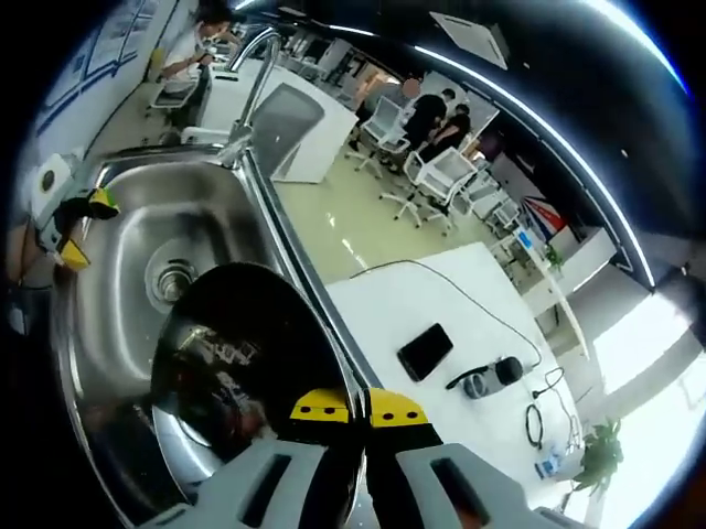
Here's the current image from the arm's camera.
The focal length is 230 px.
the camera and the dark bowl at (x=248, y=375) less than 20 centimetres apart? Yes.
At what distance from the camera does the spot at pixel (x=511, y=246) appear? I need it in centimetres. It's 348.6 centimetres away.
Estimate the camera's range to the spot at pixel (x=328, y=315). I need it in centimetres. Its depth is about 32.4 centimetres.
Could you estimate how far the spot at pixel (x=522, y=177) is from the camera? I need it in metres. About 4.040 metres.
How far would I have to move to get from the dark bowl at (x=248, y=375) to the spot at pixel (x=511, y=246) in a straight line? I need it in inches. Close to 169.0 inches.
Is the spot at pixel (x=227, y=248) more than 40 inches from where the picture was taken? No.
